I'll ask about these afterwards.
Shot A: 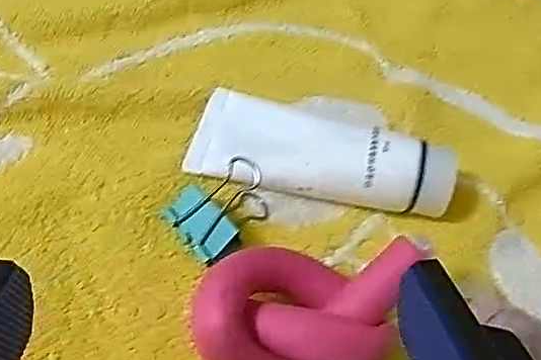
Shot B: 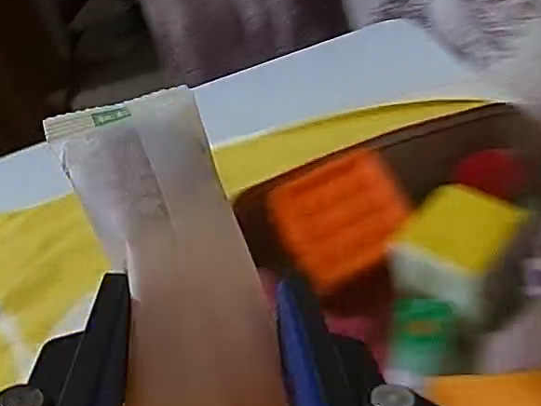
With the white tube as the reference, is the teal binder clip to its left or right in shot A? Left
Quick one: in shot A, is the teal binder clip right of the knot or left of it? Left
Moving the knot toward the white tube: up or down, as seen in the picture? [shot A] Up
